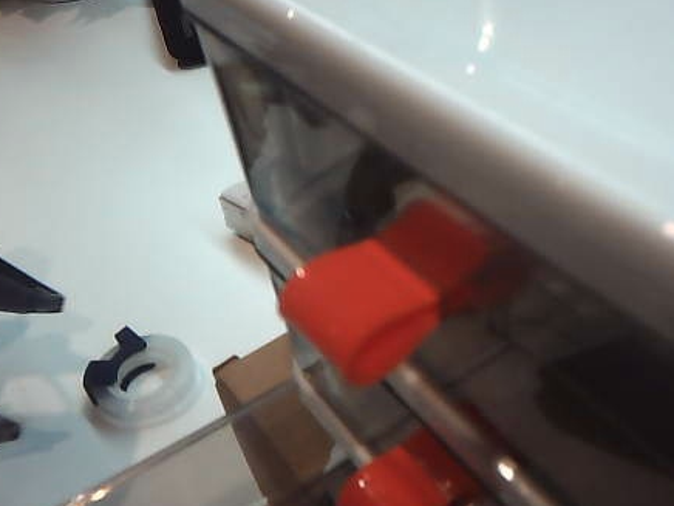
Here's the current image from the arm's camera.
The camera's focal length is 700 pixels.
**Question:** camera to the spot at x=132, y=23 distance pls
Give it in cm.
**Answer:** 75.3

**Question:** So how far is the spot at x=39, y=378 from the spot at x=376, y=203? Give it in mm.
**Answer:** 348

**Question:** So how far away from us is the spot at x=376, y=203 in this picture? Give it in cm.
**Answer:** 9.2

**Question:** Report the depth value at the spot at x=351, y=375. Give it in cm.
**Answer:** 8.0

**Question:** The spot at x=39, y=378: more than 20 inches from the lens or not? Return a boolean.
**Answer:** False

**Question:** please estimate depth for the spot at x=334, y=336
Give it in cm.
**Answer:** 8.0

